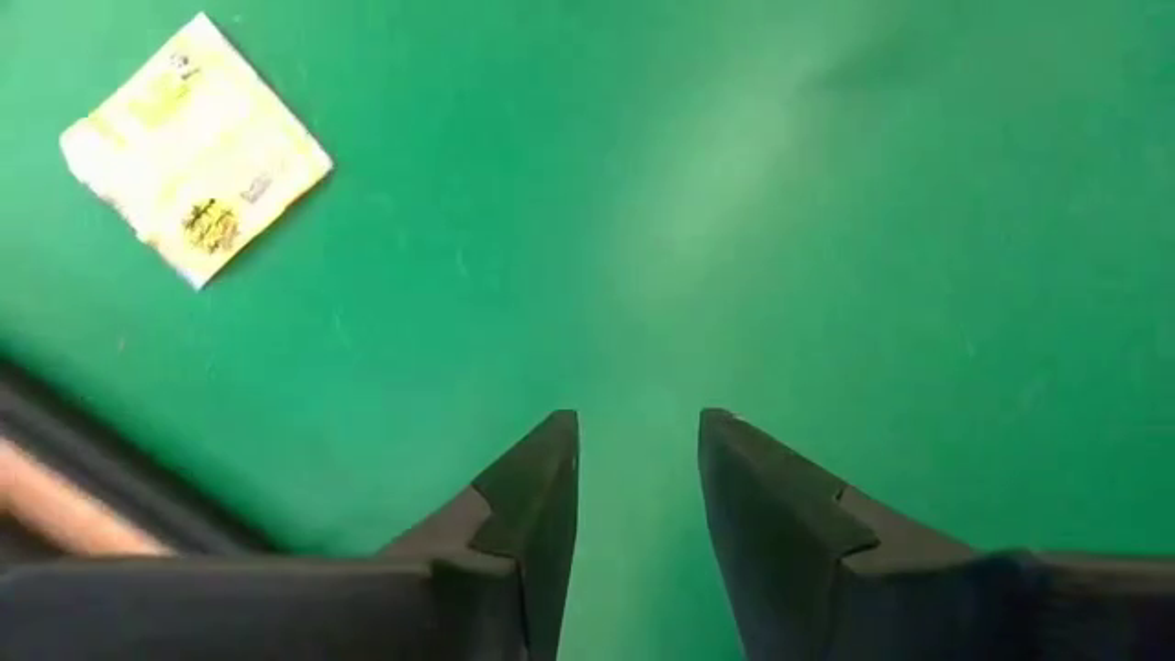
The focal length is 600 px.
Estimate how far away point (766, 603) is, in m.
0.078
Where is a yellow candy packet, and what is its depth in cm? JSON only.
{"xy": [193, 153], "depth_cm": 24.8}
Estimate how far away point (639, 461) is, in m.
0.275
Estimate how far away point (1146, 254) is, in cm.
28.6
